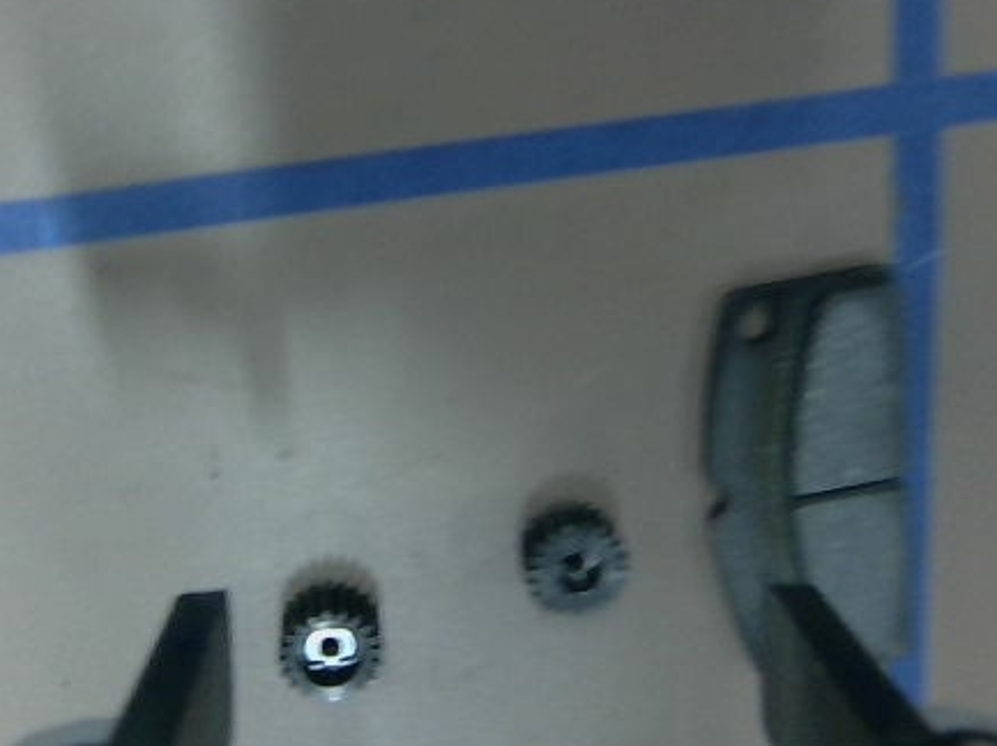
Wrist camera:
The gear near (574,558): left or right of the hand? -> Right.
20 cm forward along the gripper axis — would that still leave it short of the gear near (574,558)? True or false? -> False.
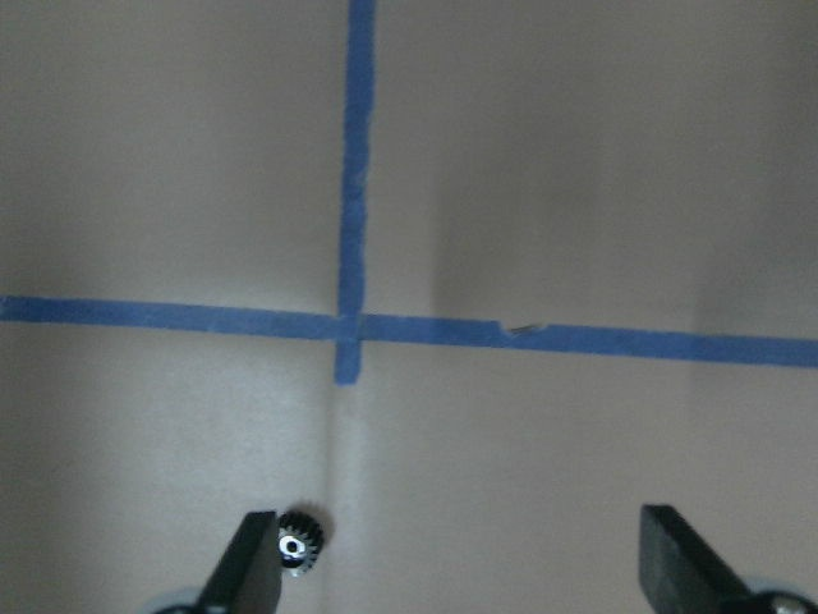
The gear: left or right of the hand? -> Left.
9 cm forward along the gripper axis — would that still leave it short of the gear? True or false? -> False.
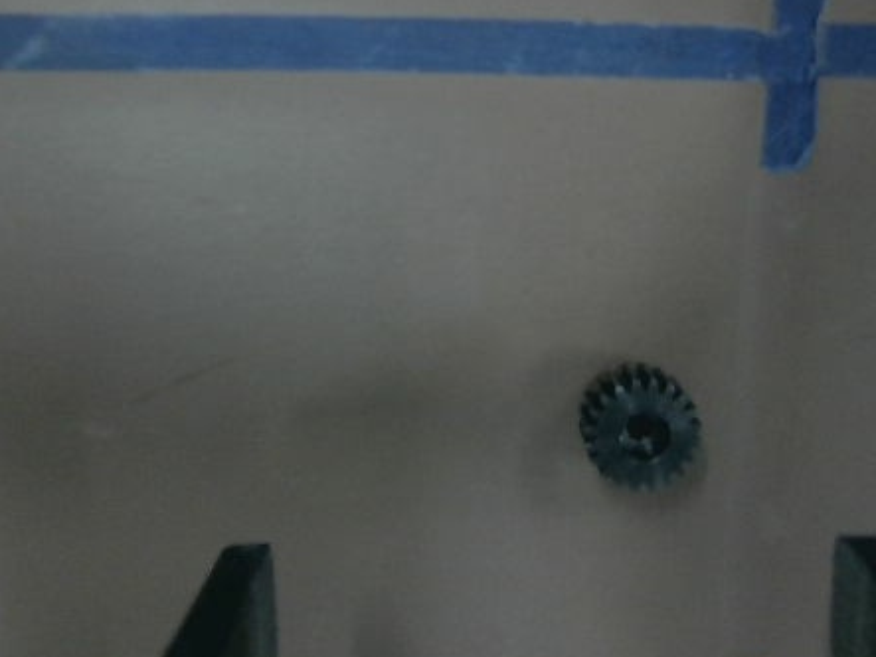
The gear: left or right of the hand? -> Right.
4 cm forward along the gripper axis — would that still leave it short of the gear? True or false? -> False.
